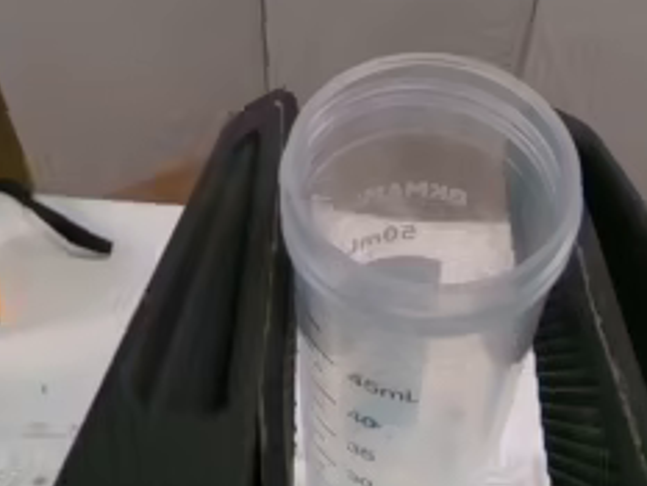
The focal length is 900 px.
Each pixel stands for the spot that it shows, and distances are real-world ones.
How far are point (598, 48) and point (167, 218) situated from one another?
0.847 m

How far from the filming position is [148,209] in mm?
537

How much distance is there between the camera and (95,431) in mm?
77

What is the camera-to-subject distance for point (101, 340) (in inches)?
19.00

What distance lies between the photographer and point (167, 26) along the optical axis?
125.8 cm

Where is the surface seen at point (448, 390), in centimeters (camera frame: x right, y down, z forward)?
(1.4, 1.6, 10.3)

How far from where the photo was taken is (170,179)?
1473 millimetres

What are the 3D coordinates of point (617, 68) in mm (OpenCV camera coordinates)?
(396, -236, 1193)

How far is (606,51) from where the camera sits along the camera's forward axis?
3.911ft

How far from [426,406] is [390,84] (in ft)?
0.122

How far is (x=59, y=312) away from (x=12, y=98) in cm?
82.9

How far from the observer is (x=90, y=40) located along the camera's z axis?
1220mm

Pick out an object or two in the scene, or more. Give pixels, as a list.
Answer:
- clear blue-tinged test tube (426, 320)

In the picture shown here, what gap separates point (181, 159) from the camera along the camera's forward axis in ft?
4.830
